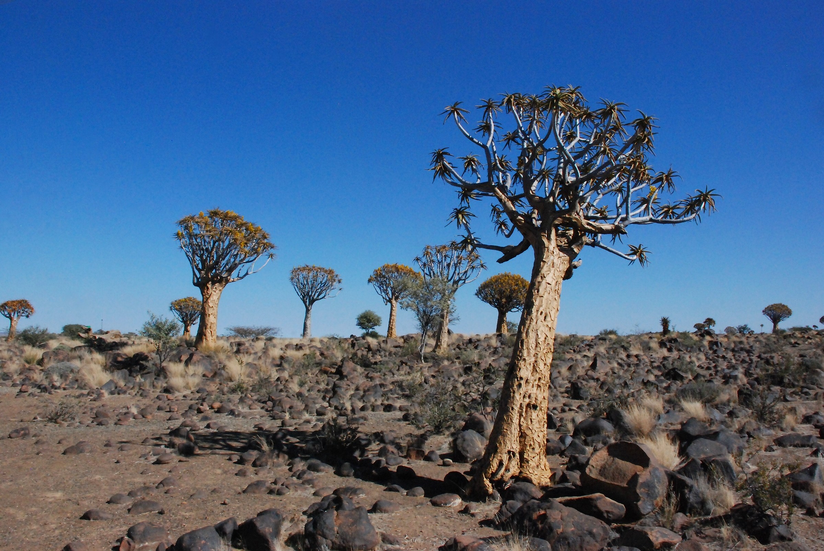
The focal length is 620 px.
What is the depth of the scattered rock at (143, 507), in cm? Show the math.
Edge pixels: (128, 511), (162, 506)
Physical size ~ 29.9 cm
Size in pixels = sqrt((162 - 128)**2 + (511 - 506)**2) = 34 px
Depth = focal length * physical size / size in pixels = 620 * 29.9 / 34 = 545.2 cm
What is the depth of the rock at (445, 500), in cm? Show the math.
Edge pixels: (430, 499), (461, 500)
Physical size ~ 32.5 cm
Size in pixels = sqrt((461 - 430)**2 + (500 - 499)**2) = 31 px
Depth = focal length * physical size / size in pixels = 620 * 32.5 / 31 = 650.0 cm
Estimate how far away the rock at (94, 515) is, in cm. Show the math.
Edge pixels: (80, 517), (113, 517)
Physical size ~ 31.9 cm
Size in pixels = 113 - 80 = 33 px
Depth = focal length * physical size / size in pixels = 620 * 31.9 / 33 = 599.3 cm
